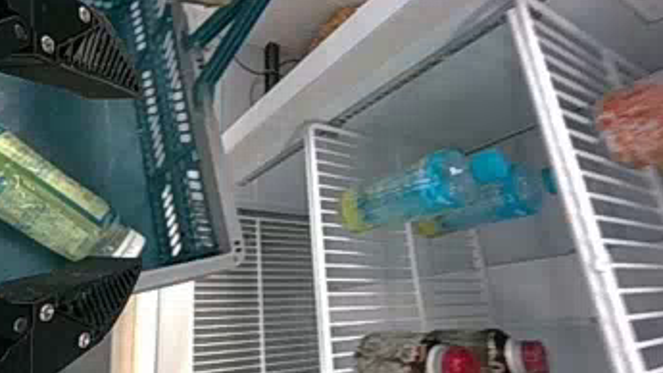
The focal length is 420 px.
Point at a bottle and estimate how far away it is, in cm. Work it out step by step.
Location: (412, 368)
Endpoints: (356, 368), (479, 368)
Span in the image = 479 - 356 = 123 px
Physical span ≈ 12.7 cm
Distance = focal length × physical span / span in the image = 420 × 12.7 / 123 = 43.4 cm
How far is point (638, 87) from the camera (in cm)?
32.0
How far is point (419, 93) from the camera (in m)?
0.519
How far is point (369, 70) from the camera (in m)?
0.472
